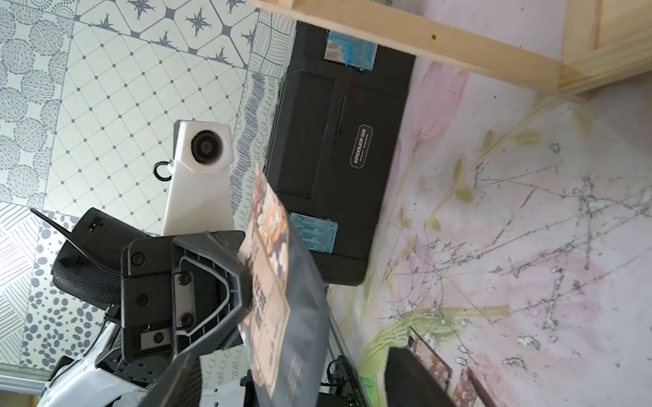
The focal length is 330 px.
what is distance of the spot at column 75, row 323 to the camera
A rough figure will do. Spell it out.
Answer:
twenty-six inches
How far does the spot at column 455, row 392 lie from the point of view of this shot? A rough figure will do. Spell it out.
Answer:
twelve inches
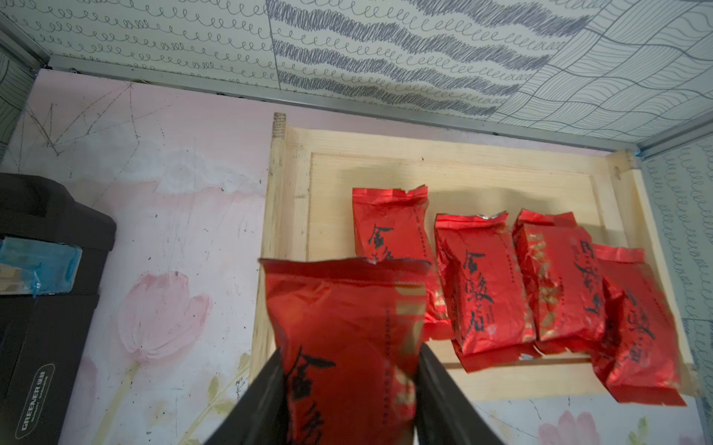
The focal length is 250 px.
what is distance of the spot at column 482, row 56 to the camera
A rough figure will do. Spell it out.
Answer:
fifteen inches
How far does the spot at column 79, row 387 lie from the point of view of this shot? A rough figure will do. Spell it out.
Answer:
twelve inches
